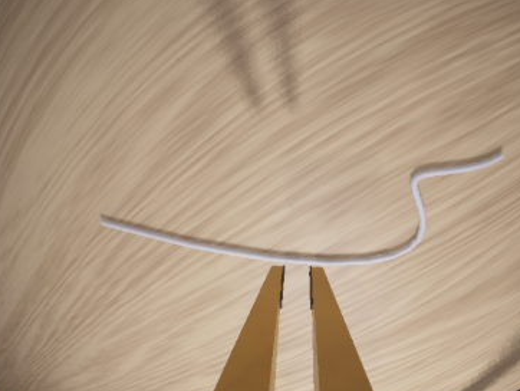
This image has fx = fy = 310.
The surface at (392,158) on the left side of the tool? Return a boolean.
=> False
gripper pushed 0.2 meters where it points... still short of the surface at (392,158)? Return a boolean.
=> False
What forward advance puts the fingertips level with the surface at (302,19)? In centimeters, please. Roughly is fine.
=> 7 centimeters
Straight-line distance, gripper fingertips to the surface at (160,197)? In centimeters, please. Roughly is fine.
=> 13 centimeters
